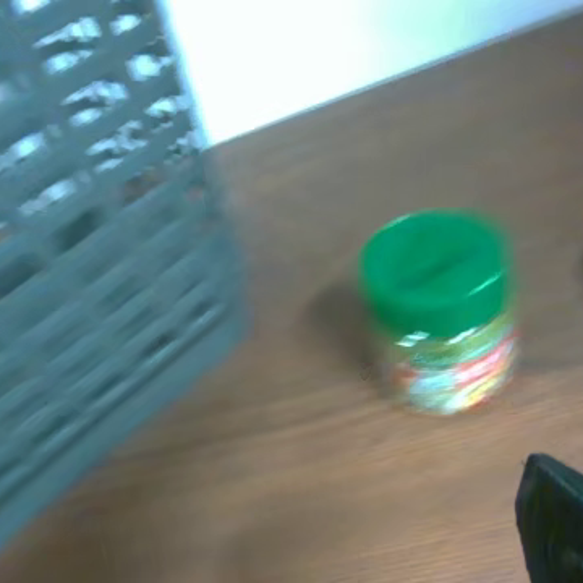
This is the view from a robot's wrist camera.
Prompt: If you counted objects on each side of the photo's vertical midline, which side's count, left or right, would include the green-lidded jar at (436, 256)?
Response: right

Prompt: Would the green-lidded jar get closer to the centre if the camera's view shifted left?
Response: no

